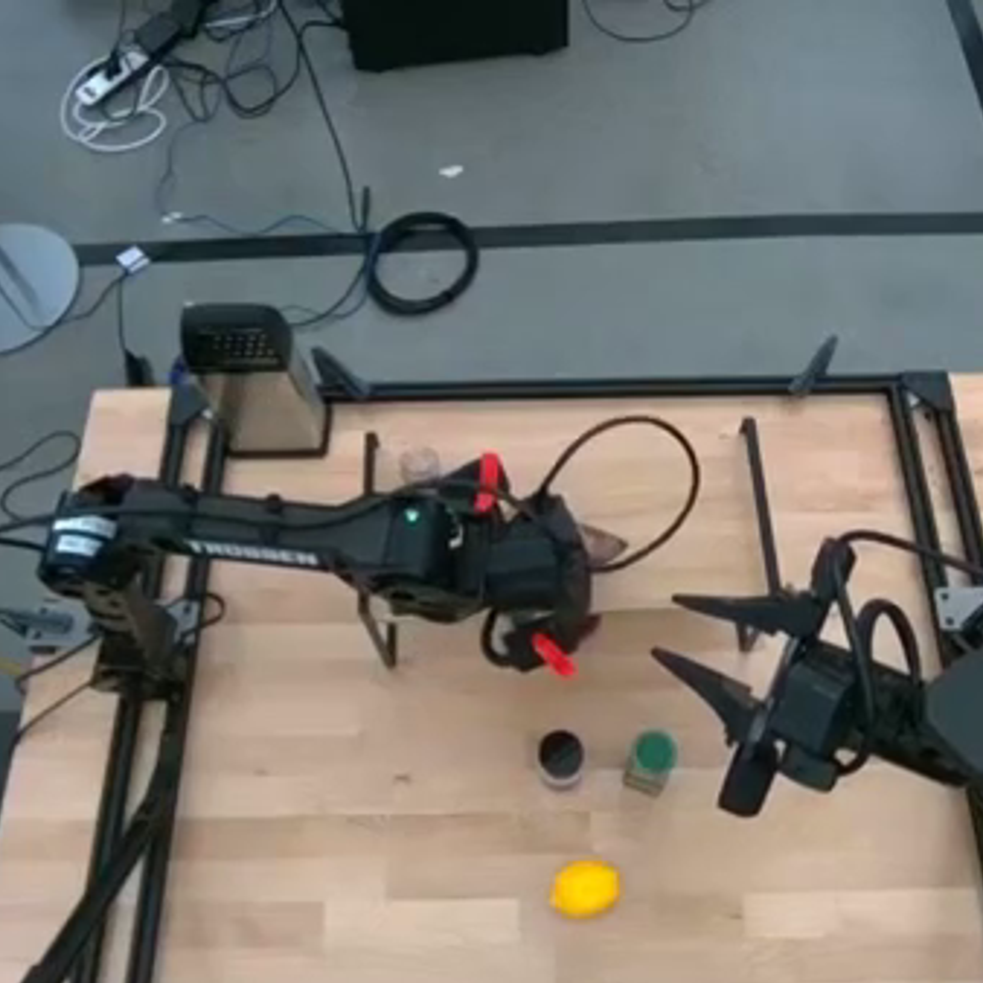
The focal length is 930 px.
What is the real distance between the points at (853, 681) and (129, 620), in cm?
61.5
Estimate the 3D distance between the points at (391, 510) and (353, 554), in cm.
4.1
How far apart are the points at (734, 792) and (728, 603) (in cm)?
11.8
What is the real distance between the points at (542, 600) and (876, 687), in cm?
24.2
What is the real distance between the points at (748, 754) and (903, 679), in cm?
10.9
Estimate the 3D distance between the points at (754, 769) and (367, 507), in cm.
31.7
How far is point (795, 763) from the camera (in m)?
0.522
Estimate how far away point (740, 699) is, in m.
0.596
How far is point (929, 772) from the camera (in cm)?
56.0
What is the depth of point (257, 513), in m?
0.654
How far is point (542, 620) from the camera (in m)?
0.801
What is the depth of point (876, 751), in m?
0.568
